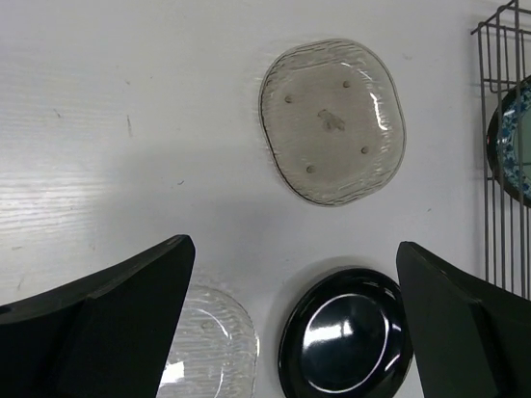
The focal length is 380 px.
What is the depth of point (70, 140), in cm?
26.6
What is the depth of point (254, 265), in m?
0.328
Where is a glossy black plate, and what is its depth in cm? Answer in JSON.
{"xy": [345, 354], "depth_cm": 36.3}
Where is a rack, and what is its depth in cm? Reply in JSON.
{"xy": [523, 243], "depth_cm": 48.0}
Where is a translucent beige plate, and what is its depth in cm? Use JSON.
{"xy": [332, 120], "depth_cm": 35.7}
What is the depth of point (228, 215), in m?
0.317
